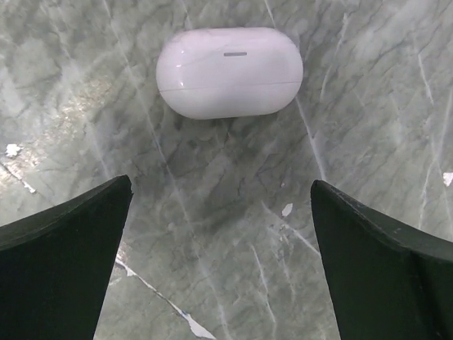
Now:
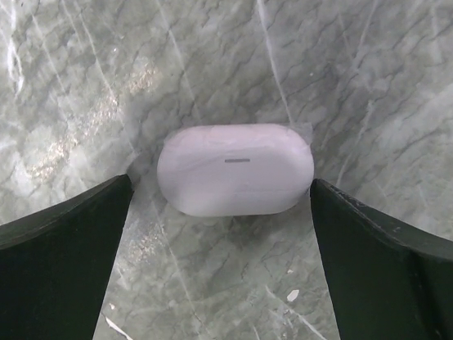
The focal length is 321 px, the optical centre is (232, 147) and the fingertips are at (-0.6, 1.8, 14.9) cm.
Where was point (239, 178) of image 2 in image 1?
[237, 71]
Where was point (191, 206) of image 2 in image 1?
[191, 103]
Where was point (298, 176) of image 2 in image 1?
[290, 72]
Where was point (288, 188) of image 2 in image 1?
[282, 82]
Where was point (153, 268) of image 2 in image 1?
[150, 189]
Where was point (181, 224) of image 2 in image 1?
[178, 139]
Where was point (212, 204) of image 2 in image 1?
[211, 100]
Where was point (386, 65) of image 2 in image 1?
out of view
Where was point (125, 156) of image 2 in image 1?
[120, 69]
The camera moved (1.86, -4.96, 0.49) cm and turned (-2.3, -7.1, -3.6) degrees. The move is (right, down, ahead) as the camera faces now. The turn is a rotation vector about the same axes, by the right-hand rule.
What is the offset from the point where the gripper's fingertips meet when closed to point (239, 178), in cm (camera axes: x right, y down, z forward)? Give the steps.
In image 1: (237, 71)
Lens distortion: small
Corrected for the turn = (237, 71) rotated by (2.3, 7.1, 3.6) degrees = (283, 58)
Disparity in y = 58 − 178 = -120 px
Pixels from centre = 58 − 147 = -89 px
Depth = (focal length × move down − pixels from centre × move ahead) / disparity = (321 × (-4.96) − (-89) × 0.49) / (-120) = (-1592.16 − (-43.61)) / (-120) = -1548.55 / (-120) = 12.9 cm
Right of the camera = (x − centre x) × depth / focal length = (239 − 232) × 12.9 / 321 = 0.3 cm
Down from the camera = (y − centre y) × depth / focal length = (178 − 147) × 12.9 / 321 = 1.2 cm
Offset = (right, down, depth) − fingertips = (0.3, 1.2, 12.9) − (-0.6, 1.8, 14.9) = (0.9, -0.6, -2.0) cm
Would the fingertips close on that exact spot? no
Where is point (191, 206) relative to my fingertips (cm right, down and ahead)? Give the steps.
In image 1: (191, 103)
Lens distortion: small
Corrected for the turn = (191, 103) rotated by (2.3, 7.1, 3.6) degrees = (234, 89)
Disparity in y = 89 − 206 = -117 px
Pixels from centre = 89 − 147 = -58 px
Depth = (focal length × move down − pixels from centre × move ahead) / disparity = (321 × (-4.96) − (-58) × 0.49) / (-117) = (-1592.16 − (-28.42)) / (-117) = -1563.74 / (-117) = 13.4 cm
Right of the camera = (x − centre x) × depth / focal length = (191 − 232) × 13.4 / 321 = -1.7 cm
Down from the camera = (y − centre y) × depth / focal length = (206 − 147) × 13.4 / 321 = 2.5 cm
Offset = (right, down, depth) − fingertips = (-1.7, 2.5, 13.4) − (-0.6, 1.8, 14.9) = (-1.1, 0.7, -1.5) cm
Would the fingertips close on that exact spot? yes
